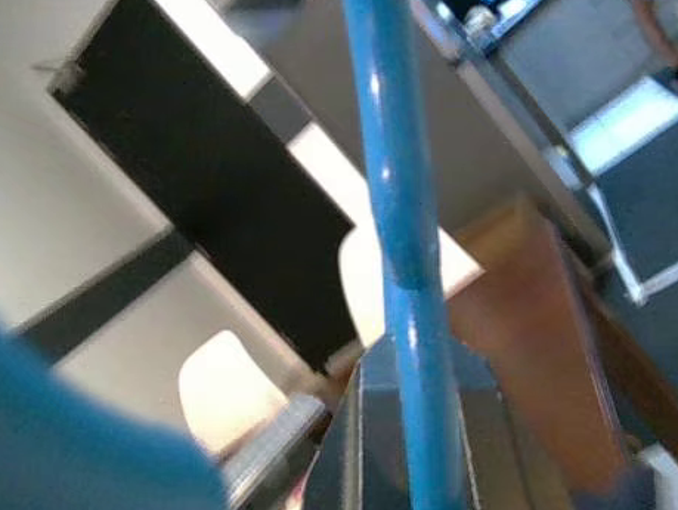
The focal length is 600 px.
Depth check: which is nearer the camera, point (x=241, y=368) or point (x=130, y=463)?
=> Point (x=130, y=463).
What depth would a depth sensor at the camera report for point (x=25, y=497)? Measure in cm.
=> 6.7 centimetres.
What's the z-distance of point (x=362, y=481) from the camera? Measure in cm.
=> 6.7 centimetres.
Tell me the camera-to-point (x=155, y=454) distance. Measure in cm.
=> 8.5 centimetres.
